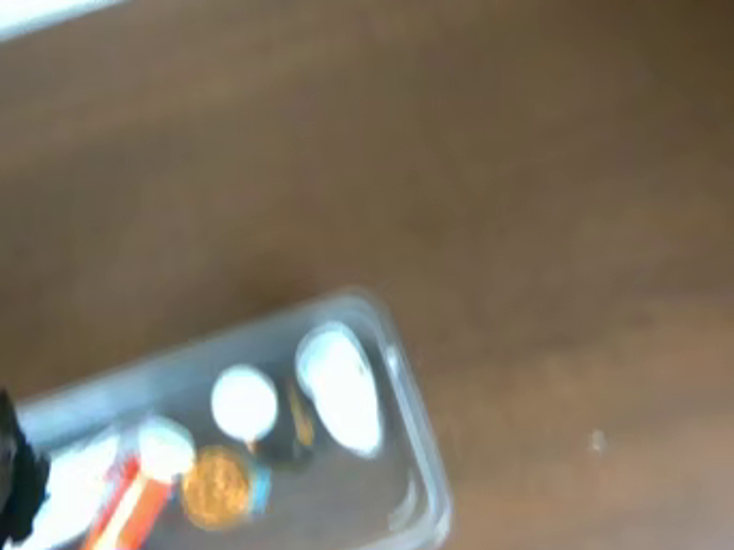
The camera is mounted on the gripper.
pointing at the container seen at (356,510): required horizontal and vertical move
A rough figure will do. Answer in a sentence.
Getting the TCP in line with the container takes 0 centimetres right and 30 centimetres down.
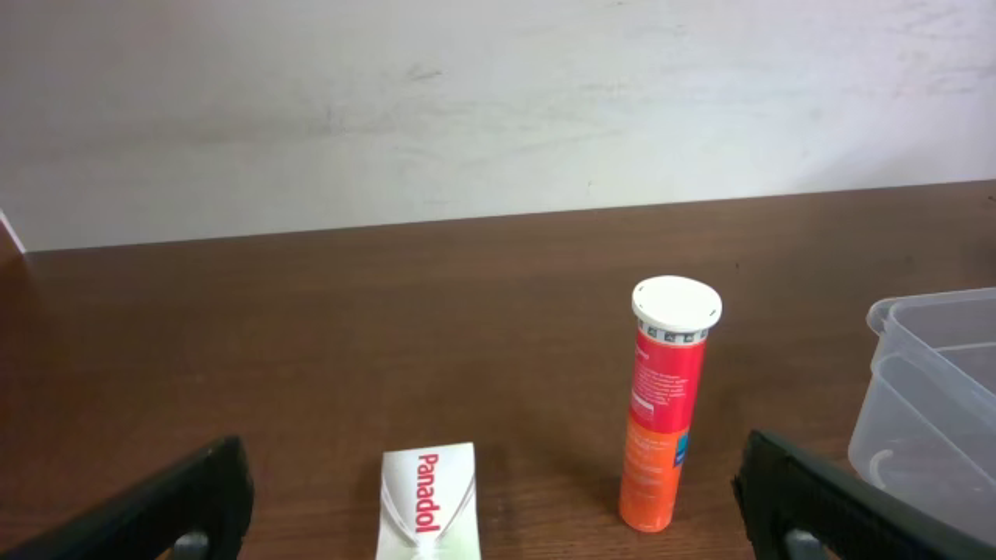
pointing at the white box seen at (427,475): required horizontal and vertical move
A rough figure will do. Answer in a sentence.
Getting the TCP in line with the white box takes 4 centimetres left and 13 centimetres down.
